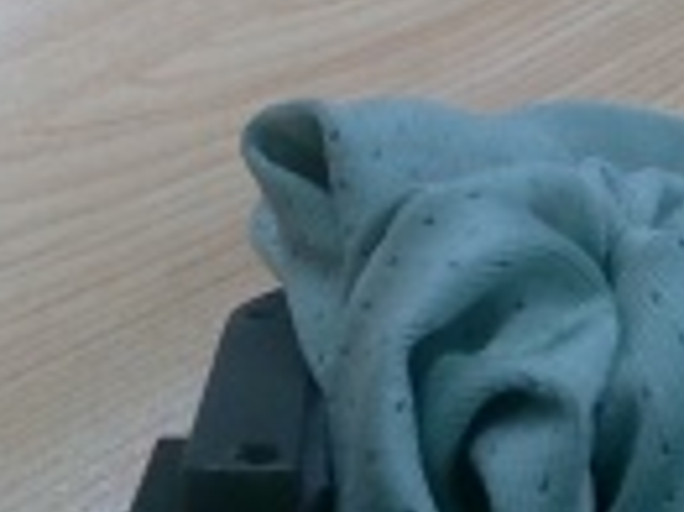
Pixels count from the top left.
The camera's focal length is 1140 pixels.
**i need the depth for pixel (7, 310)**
~18.0 centimetres

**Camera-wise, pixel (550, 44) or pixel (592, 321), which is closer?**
Pixel (592, 321)

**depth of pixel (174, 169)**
~20.1 centimetres

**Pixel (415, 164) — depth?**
~9.9 centimetres

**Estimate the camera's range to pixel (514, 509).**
~7.9 centimetres

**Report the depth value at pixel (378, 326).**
~8.4 centimetres

